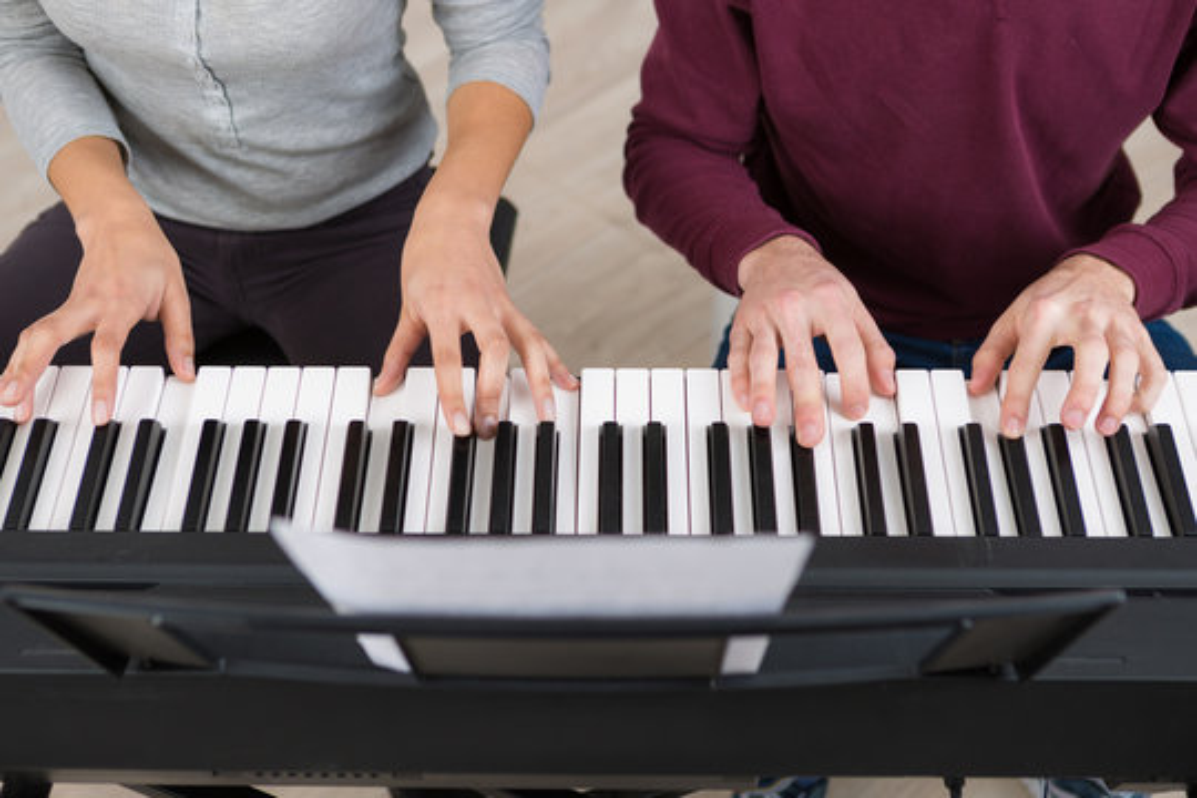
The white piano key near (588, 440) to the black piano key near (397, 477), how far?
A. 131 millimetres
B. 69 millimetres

A

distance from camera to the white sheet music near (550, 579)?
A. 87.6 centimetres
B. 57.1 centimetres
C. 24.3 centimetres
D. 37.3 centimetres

A

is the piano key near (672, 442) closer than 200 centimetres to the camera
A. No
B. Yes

B

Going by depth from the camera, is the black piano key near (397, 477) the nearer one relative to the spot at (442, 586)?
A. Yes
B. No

B

